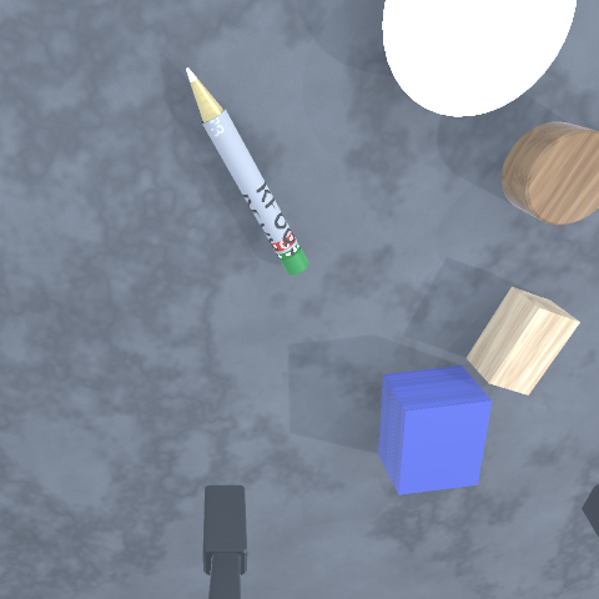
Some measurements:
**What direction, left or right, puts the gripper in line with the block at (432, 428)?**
Right

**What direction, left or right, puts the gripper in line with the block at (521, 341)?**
Right

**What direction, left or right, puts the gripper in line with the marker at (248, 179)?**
Left

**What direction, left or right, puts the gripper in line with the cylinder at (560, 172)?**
Right

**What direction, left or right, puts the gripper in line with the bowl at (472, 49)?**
Right

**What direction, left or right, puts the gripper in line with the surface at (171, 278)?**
Left

